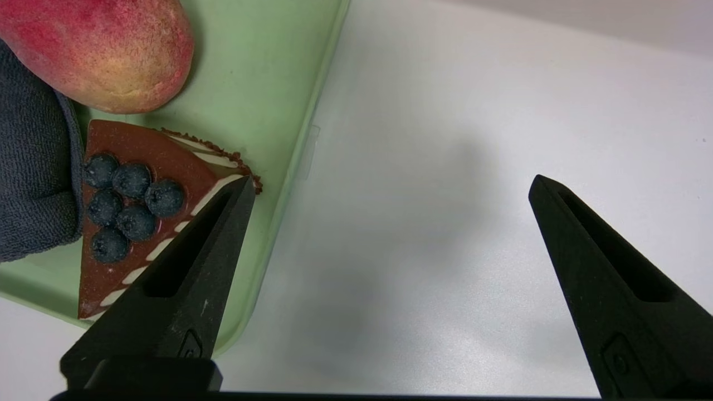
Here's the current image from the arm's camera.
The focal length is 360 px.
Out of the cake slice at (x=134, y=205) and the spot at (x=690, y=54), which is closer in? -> The cake slice at (x=134, y=205)
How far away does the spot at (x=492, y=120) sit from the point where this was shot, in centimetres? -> 19.0cm
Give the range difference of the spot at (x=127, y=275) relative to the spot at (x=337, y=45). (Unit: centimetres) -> -3.9cm
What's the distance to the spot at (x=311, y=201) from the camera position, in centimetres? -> 19.6cm
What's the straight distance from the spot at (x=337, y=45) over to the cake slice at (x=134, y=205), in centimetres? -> 12.9cm
